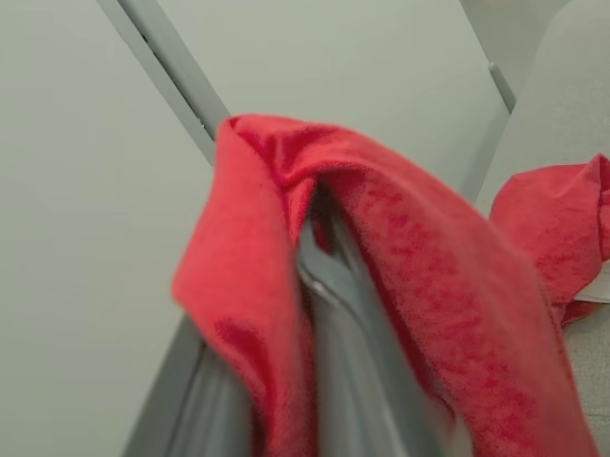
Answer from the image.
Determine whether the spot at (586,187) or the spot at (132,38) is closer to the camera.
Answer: the spot at (586,187)
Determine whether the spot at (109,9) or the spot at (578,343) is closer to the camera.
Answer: the spot at (578,343)
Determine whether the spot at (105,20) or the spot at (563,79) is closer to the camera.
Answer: the spot at (105,20)
